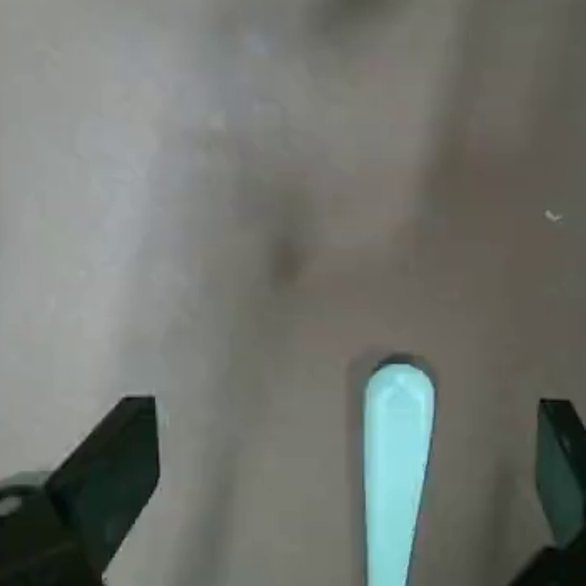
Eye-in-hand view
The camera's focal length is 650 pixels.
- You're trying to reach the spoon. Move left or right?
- right
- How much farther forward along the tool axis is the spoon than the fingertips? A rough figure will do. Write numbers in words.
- five centimetres
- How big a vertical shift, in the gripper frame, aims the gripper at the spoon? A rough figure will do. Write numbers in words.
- down: four centimetres
